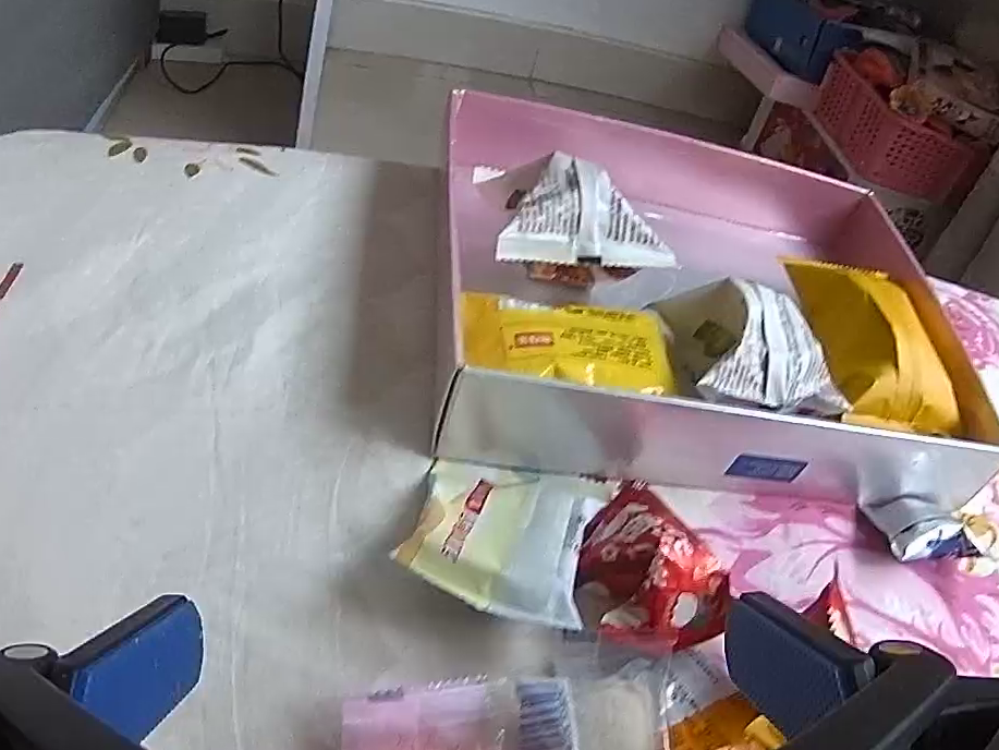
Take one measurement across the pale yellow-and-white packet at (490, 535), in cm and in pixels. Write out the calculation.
Real span: about 4.9 cm
Endpoints: (420, 518), (576, 556)
Span in the image = sqrt((576 - 420)^2 + (556 - 518)^2) = 161 px
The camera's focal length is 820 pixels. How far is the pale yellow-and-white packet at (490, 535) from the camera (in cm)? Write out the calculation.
Depth = focal length * real span / span in the image = 820 * 4.9 / 161 = 25.0 cm
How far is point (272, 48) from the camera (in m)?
1.060
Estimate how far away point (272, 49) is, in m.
1.060
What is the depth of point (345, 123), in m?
1.014
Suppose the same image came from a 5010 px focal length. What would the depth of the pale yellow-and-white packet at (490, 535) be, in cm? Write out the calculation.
Depth = focal length * real span / span in the image = 5010 * 4.9 / 161 = 152.5 cm
